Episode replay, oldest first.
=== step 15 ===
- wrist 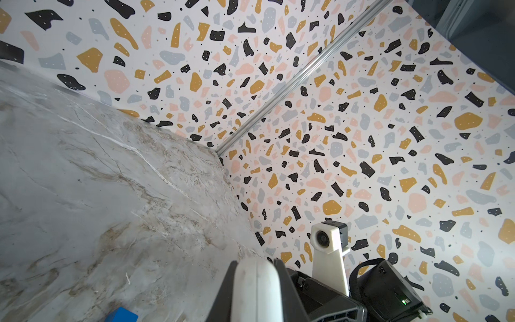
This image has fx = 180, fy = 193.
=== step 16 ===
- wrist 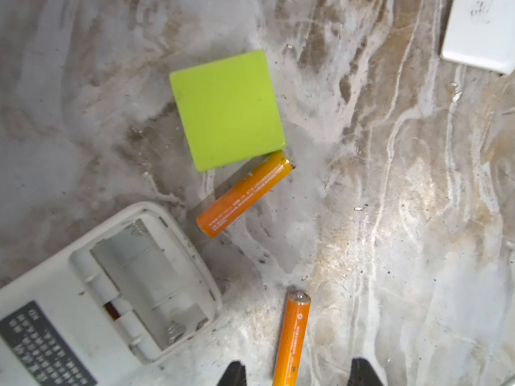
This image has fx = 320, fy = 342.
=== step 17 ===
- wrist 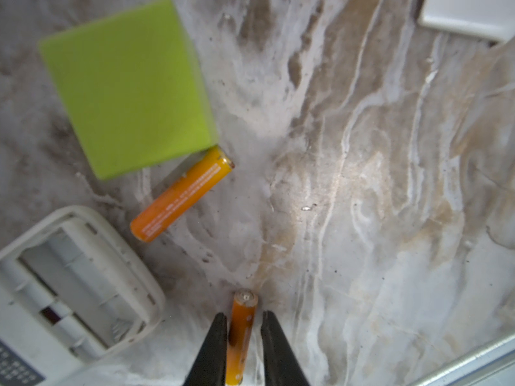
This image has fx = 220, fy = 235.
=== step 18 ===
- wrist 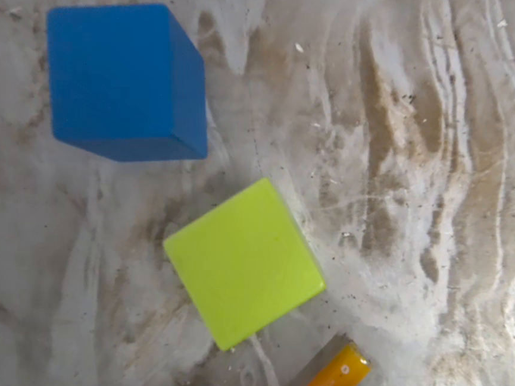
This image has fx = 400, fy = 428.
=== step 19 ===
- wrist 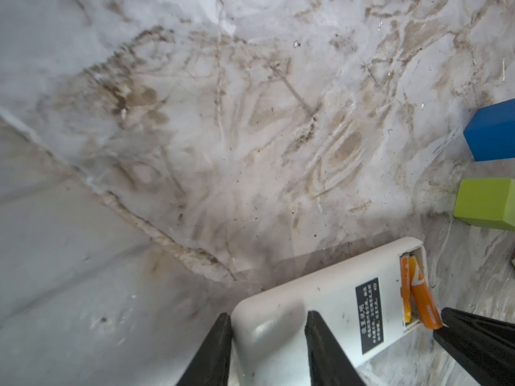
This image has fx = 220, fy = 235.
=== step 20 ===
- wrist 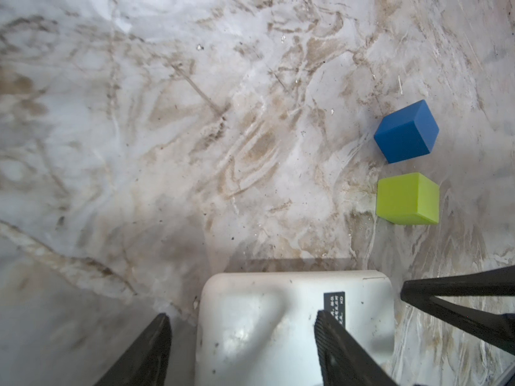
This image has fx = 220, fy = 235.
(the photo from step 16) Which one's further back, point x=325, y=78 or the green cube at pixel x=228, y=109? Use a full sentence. Between point x=325, y=78 and the green cube at pixel x=228, y=109, the object deeper in the scene is point x=325, y=78.
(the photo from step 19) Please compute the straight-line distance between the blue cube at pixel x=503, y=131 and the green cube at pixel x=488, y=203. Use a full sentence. The blue cube at pixel x=503, y=131 and the green cube at pixel x=488, y=203 sit about 4.9 cm from each other.
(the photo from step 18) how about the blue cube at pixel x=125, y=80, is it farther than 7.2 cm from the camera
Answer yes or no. Yes.
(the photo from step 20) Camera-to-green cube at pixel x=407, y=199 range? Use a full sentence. The camera's distance to the green cube at pixel x=407, y=199 comes out to 16.7 cm.
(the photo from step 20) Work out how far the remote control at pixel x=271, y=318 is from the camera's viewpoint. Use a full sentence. Looking through the camera, the remote control at pixel x=271, y=318 is about 10.2 cm away.
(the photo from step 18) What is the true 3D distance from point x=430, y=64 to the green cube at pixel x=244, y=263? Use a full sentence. The real-world distance between point x=430, y=64 and the green cube at pixel x=244, y=263 is approximately 8.1 cm.
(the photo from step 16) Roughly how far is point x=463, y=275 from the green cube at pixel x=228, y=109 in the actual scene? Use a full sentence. The distance separating point x=463, y=275 and the green cube at pixel x=228, y=109 is roughly 12.7 cm.
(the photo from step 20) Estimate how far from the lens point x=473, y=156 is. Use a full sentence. Relative to the camera, point x=473, y=156 sits at a depth of 30.8 cm.
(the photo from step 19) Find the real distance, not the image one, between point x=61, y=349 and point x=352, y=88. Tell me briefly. Straight-line distance, point x=61, y=349 to point x=352, y=88: 18.7 cm.
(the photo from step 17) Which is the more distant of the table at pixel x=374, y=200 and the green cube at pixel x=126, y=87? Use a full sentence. Measured from the camera, the farther of the table at pixel x=374, y=200 and the green cube at pixel x=126, y=87 is the table.
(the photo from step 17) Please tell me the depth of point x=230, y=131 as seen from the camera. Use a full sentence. Point x=230, y=131 has a depth from the camera of 8.0 cm.
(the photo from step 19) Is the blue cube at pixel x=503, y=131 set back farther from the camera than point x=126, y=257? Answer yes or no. Yes.
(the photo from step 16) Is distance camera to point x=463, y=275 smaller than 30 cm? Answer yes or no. Yes.
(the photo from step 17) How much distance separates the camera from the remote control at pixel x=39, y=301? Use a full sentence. The range from the camera to the remote control at pixel x=39, y=301 is 7.1 cm.
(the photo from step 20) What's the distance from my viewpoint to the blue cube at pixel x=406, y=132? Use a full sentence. In camera coordinates, the blue cube at pixel x=406, y=132 has a depth of 17.9 cm.
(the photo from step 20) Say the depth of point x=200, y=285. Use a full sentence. In camera coordinates, point x=200, y=285 has a depth of 10.5 cm.
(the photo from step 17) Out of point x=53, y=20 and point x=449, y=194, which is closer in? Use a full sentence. In the depth comparison of point x=53, y=20 and point x=449, y=194, the closer one is point x=53, y=20.
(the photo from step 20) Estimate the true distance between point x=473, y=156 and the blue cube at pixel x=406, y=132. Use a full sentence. A string stretched from point x=473, y=156 to the blue cube at pixel x=406, y=132 would measure 21.1 cm.
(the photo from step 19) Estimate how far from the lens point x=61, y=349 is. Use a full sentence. From the lens, point x=61, y=349 is about 9.0 cm away.
